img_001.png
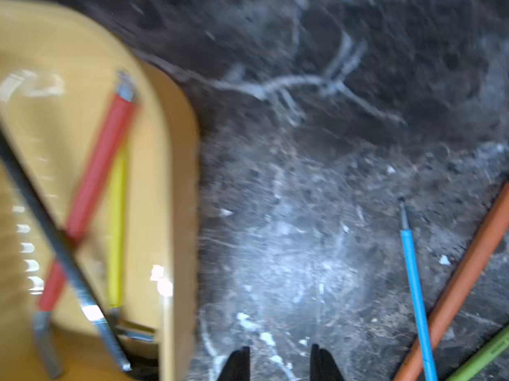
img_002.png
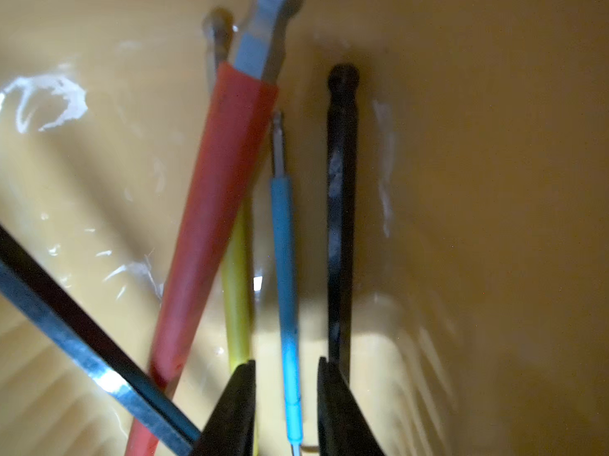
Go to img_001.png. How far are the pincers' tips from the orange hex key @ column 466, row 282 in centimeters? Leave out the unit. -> 15.0
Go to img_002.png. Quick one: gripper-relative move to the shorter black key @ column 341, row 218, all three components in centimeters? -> right: 1.7, up: 5.0, forward: 1.0
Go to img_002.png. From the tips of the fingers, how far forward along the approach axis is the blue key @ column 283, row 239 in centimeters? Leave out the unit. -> 0.8
